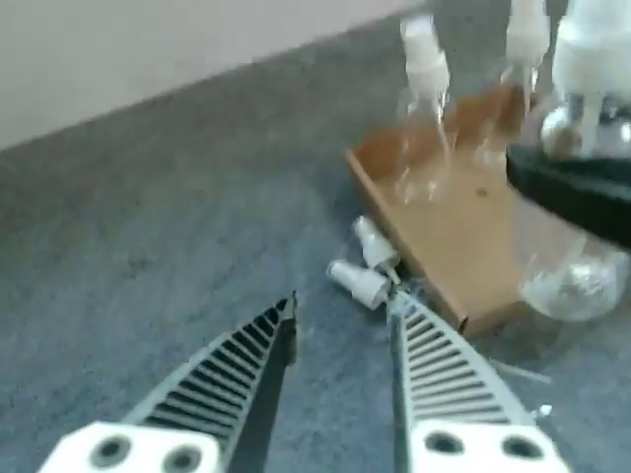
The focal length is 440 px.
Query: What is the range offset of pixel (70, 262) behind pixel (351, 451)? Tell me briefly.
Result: Roughly 10.5 cm farther from the camera.
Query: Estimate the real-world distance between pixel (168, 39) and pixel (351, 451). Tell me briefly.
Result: It's about 38.6 cm.
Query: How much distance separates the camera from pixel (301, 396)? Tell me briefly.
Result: About 28.1 cm.
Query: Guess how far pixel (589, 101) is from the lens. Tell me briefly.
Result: Looks like 12.6 cm.
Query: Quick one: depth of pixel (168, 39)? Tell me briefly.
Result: The depth is 42.3 cm.
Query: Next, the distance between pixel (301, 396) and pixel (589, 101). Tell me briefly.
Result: About 22.6 cm apart.
